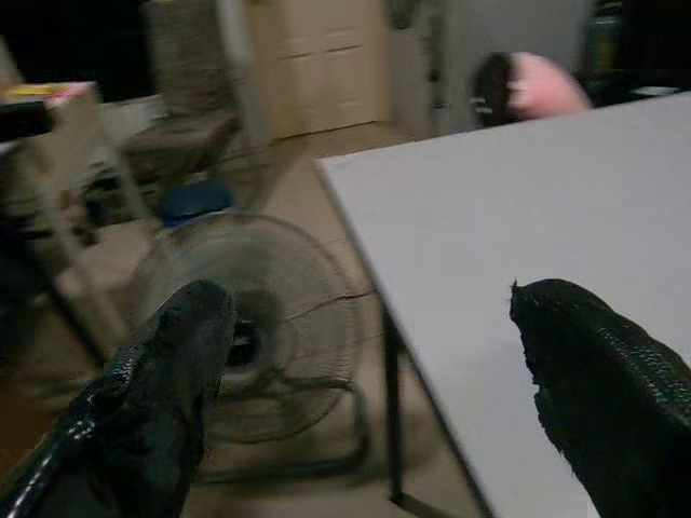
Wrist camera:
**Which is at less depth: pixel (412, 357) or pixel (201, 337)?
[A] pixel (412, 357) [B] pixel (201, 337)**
B

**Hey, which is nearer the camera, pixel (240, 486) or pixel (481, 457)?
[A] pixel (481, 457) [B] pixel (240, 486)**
A

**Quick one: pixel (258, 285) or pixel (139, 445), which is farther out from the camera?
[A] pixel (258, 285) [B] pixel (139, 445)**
A

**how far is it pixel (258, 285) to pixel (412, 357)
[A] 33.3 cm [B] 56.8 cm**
B

